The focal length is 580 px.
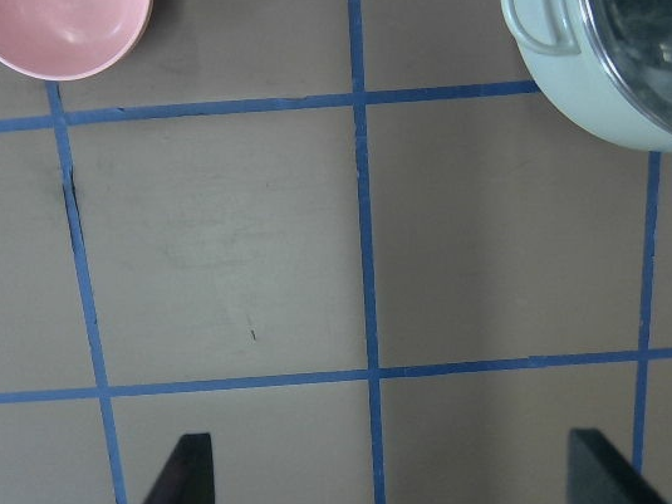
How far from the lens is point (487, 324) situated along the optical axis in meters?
0.505

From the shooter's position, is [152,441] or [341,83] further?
[152,441]

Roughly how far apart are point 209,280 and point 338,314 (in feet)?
0.373

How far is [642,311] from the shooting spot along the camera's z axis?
0.502 metres

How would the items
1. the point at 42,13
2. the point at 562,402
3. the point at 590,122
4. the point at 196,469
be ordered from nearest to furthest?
the point at 196,469 → the point at 590,122 → the point at 42,13 → the point at 562,402

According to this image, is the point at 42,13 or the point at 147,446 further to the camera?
the point at 147,446

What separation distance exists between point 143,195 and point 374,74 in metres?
0.211

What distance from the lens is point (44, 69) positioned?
402mm

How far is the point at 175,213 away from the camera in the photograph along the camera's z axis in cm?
47.9

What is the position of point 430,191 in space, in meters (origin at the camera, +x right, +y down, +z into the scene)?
(0.077, -0.050, 0.475)

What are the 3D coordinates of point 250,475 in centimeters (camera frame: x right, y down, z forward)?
(-7.8, 20.5, 54.1)

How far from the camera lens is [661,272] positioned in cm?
49.3

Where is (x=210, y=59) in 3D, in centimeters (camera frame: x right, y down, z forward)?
(-9.8, -15.0, 44.9)

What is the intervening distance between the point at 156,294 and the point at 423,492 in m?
0.303

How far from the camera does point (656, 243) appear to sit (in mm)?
487

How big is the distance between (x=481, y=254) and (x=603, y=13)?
0.722 feet

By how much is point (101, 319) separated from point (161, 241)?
89 mm

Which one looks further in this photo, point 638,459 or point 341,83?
point 638,459

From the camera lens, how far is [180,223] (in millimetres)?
482

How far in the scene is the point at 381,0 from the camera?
438mm

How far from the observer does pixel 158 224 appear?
0.482 metres

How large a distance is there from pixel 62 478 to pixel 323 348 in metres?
0.272

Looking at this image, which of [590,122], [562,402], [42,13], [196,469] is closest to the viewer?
[196,469]
